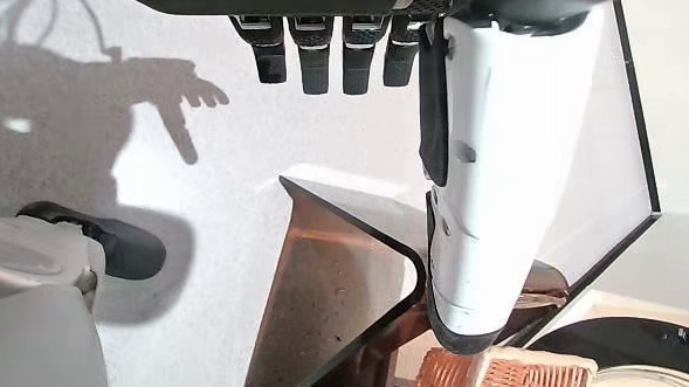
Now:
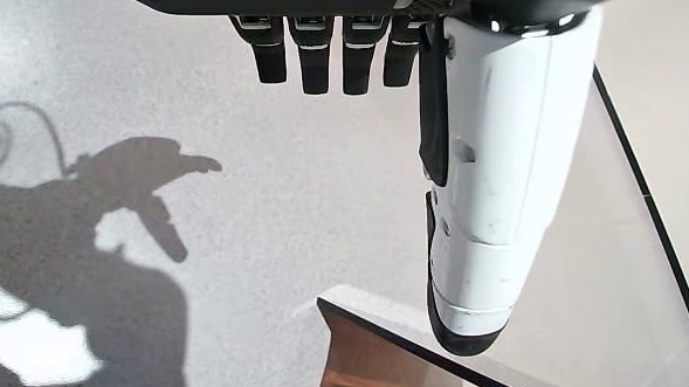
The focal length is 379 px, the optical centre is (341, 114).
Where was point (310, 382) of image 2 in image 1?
[276, 237]
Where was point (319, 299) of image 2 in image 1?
[281, 177]
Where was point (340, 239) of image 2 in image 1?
[300, 125]
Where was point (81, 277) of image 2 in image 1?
[62, 173]
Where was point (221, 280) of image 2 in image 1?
[189, 166]
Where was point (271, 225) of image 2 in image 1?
[231, 118]
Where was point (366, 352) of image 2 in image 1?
[325, 213]
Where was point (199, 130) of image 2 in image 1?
[147, 36]
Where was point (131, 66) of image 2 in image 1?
out of view
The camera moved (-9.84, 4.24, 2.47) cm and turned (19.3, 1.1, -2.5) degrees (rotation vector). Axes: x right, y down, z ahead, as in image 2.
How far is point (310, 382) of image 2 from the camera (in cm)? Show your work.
Match in image 1: (276, 237)
Lens distortion: small
Corrected for the turn = (276, 237) rotated by (-19.3, -1.1, 2.5) degrees = (245, 399)
Parallax in x = 245 - 310 = -65 px
Pixels from centre = 245 - 341 = -96 px
Depth = (focal length · move right - pixels from centre · move ahead) / parallax = (379 · (-9.84) - (-96) · 2.47) / (-65) = (-3729.36 - (-237.12)) / (-65) = -3492.24 / (-65) = 53.7 cm
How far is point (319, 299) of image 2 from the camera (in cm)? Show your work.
Match in image 1: (281, 177)
Lens distortion: small
Corrected for the turn = (281, 177) rotated by (-19.3, -1.1, 2.5) degrees = (259, 319)
Parallax in x = 259 - 319 = -60 px
Pixels from centre = 259 - 341 = -82 px
Depth = (focal length · move right - pixels from centre · move ahead) / parallax = (379 · (-9.84) - (-82) · 2.47) / (-60) = (-3729.36 - (-202.54)) / (-60) = -3526.82 / (-60) = 58.8 cm
